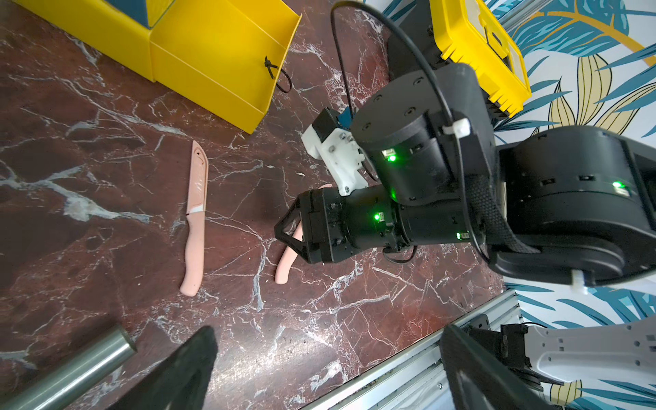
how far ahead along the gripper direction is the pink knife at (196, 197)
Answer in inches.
7.3in.

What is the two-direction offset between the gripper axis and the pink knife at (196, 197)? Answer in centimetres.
15.5cm to the left and 2.8cm down.

